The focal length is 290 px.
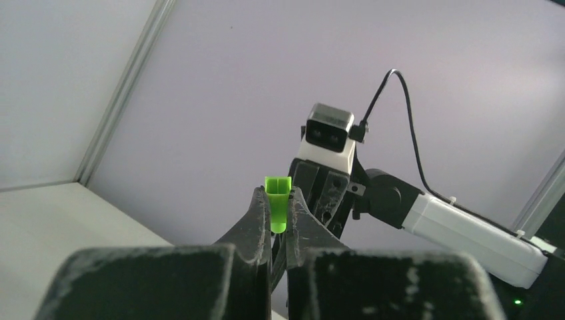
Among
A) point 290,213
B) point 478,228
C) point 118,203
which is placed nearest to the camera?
point 290,213

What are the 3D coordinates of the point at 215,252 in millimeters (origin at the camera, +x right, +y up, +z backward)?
(-8, -11, -34)

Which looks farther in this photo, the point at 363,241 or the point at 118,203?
the point at 118,203

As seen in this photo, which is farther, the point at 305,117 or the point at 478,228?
the point at 305,117

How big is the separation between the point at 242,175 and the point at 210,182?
9.0cm

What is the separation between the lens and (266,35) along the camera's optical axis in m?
0.74

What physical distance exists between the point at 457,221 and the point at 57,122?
2.661ft

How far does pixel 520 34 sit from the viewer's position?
660mm

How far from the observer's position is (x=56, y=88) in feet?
1.99

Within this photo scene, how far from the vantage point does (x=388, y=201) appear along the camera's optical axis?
0.36 metres

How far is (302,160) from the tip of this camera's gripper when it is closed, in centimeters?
14.0

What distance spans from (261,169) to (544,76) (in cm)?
70.2

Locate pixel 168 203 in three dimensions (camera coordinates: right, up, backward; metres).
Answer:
(-0.317, -0.117, -0.783)

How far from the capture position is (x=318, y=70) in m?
0.72

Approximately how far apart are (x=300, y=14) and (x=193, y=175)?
502 mm

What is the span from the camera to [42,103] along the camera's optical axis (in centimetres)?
59.6

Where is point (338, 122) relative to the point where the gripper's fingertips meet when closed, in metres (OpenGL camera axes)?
(0.053, 0.054, -0.119)

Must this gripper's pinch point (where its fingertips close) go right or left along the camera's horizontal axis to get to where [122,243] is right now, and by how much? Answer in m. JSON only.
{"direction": "left", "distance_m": 0.358}

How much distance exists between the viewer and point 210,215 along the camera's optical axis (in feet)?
2.52

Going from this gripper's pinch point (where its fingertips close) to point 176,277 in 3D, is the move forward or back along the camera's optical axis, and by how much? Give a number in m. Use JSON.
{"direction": "back", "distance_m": 0.117}

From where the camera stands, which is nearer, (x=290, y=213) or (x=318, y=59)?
(x=290, y=213)

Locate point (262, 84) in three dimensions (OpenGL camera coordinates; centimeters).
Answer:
(-5.5, 19.9, -74.2)

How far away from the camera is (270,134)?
2.441 feet

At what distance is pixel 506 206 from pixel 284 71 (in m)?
0.63

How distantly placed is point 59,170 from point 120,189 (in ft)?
0.48

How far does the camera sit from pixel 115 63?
2.354 ft

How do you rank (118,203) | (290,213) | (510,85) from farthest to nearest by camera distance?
(118,203)
(510,85)
(290,213)
